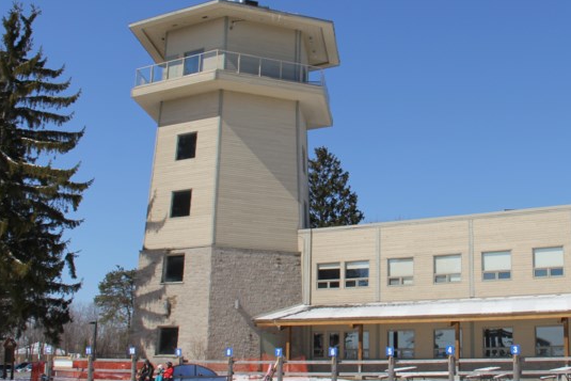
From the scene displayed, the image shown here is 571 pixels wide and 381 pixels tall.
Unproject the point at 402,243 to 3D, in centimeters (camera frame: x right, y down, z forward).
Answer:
(474, 216, 3316)

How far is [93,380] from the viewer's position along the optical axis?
30.0 meters

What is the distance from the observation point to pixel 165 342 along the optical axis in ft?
111

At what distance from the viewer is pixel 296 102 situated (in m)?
36.2

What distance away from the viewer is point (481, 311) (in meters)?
28.0

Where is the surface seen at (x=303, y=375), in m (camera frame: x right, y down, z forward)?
(0.65, 6.32, 28.71)

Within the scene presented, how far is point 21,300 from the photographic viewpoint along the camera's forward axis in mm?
33177

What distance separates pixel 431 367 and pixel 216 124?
13.1 m

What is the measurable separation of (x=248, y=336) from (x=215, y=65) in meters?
11.2

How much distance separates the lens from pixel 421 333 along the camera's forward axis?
3161cm

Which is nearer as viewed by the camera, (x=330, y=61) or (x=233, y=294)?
(x=233, y=294)

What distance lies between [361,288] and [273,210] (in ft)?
16.0

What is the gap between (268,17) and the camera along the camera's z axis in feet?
115

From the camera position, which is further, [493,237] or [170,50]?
[170,50]

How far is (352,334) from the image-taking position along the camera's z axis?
33.1 metres

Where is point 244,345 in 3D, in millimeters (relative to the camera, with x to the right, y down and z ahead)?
(-1536, 5988, 32655)

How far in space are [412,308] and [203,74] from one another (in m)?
12.9

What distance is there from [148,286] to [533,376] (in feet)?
51.2

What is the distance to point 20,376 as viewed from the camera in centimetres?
4404

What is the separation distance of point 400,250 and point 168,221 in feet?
31.8
